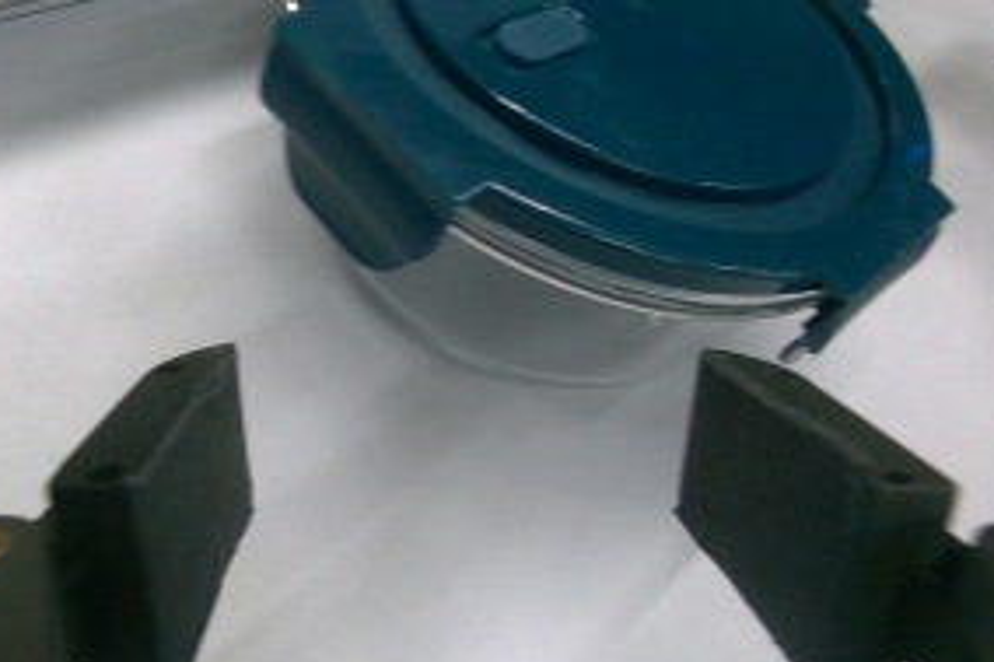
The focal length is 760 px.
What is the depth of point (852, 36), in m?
0.183
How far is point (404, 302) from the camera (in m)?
0.179
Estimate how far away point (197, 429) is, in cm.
8.9
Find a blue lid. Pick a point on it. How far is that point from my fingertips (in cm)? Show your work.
Where the fingertips would meet: at (450, 387), depth ~ 10.8 cm
Blue lid: at (687, 138), depth ~ 14.4 cm
Forward = object depth - fingertip depth = 14.4 - 10.8 = 3.6 cm
Right of the fingertips ~ 4.7 cm
Down from the fingertips ~ -4.9 cm
Total distance = sqrt(forward**2 + right**2 + down**2) = sqrt(3.6**2 + 4.7**2 + (-4.9)**2) = 7.7 cm
